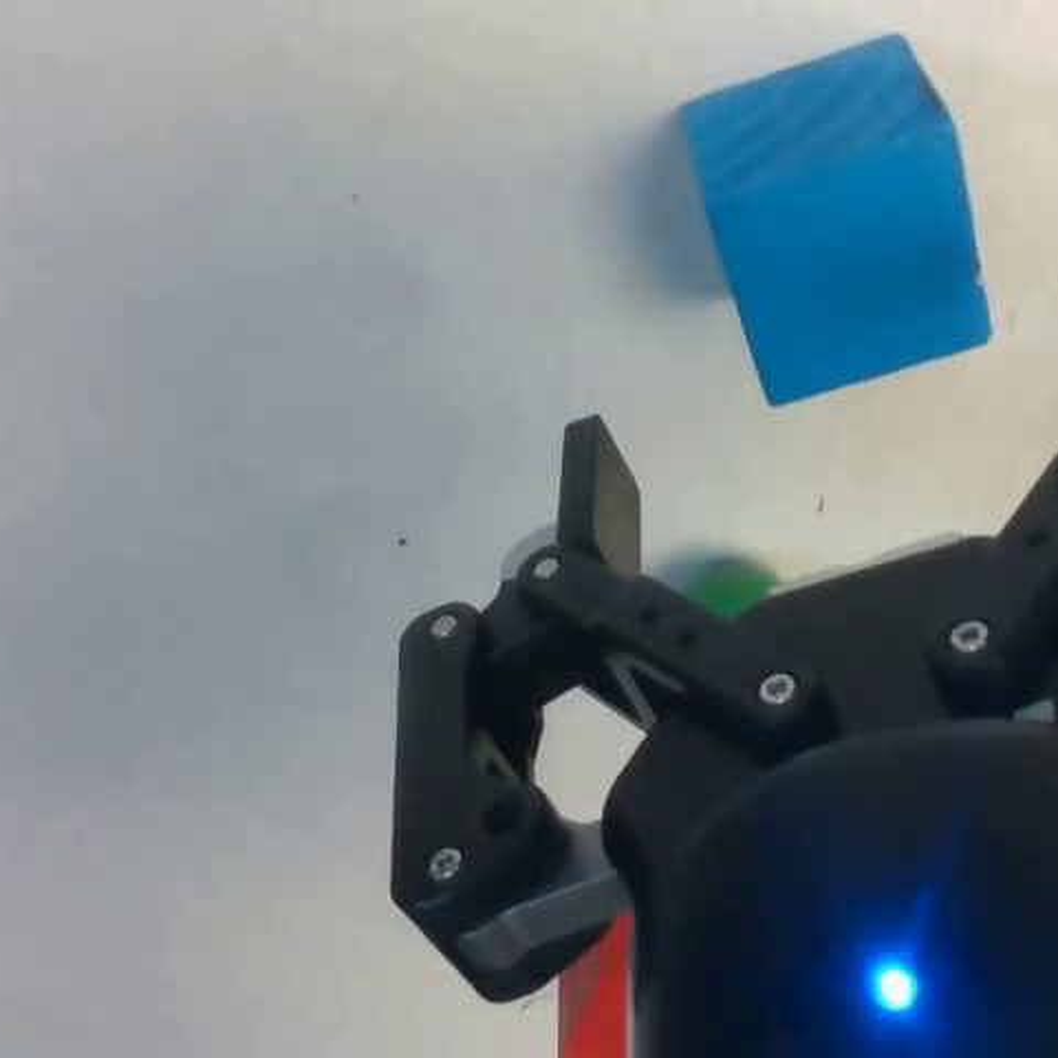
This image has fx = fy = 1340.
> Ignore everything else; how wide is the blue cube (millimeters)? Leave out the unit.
49
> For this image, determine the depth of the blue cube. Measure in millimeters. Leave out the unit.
258
